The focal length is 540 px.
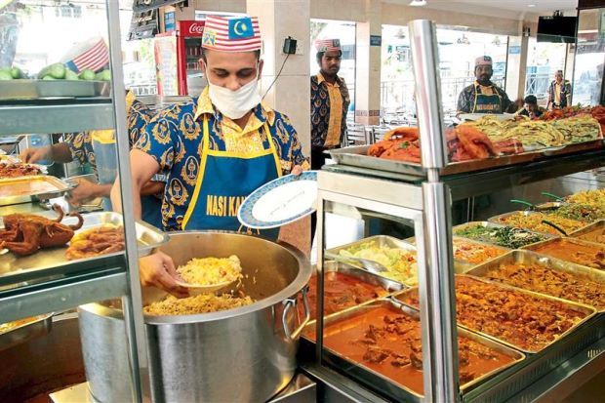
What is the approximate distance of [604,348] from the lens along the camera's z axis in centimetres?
182

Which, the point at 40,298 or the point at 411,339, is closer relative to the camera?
the point at 40,298

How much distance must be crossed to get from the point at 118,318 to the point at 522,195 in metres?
2.17

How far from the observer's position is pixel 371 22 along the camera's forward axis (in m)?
11.9

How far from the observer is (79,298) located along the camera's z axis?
1036 mm

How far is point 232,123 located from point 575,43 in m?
2.62

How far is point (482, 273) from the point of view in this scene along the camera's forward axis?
2.21 metres

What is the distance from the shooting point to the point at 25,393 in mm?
1614

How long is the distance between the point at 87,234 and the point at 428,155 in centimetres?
76

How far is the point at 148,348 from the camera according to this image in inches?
46.5

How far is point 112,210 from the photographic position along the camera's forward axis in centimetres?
109

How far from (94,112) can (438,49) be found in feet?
2.44

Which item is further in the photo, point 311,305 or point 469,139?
point 311,305

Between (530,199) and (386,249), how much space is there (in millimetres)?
1543

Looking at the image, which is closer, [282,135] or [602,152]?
[602,152]

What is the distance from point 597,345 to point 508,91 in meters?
1.04

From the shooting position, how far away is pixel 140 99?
16.0ft

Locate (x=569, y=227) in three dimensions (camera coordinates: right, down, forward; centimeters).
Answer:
(137, 14, 280)

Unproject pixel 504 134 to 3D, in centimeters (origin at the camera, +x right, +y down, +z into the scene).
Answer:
(64, -21, 172)

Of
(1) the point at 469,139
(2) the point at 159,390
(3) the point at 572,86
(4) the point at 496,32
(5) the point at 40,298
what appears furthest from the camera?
(3) the point at 572,86

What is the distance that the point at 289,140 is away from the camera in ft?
8.44

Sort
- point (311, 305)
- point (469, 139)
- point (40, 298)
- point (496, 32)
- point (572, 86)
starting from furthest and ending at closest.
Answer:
1. point (572, 86)
2. point (496, 32)
3. point (311, 305)
4. point (469, 139)
5. point (40, 298)

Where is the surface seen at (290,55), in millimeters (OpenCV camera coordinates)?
(-120, -1438, 5340)
